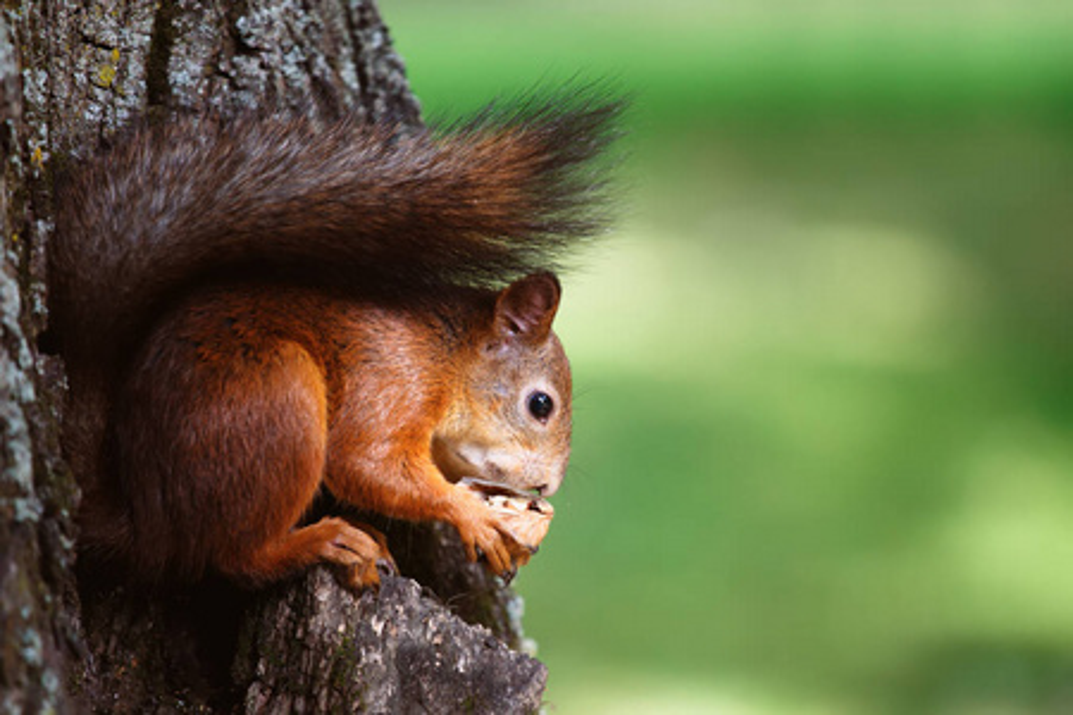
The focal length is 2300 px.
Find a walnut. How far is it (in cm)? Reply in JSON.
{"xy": [516, 511], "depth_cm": 74.0}
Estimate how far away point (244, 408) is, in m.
0.658
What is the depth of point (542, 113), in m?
0.696
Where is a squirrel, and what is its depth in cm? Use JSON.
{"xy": [315, 330], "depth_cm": 70.5}
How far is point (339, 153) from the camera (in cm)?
68.6
